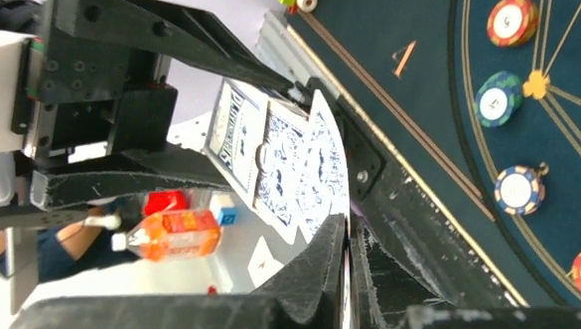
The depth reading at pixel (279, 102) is 229 millimetres.
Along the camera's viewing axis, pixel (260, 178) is 245 millimetres out.
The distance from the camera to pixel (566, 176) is 319 millimetres.
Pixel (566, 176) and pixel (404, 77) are 215 millimetres apart.
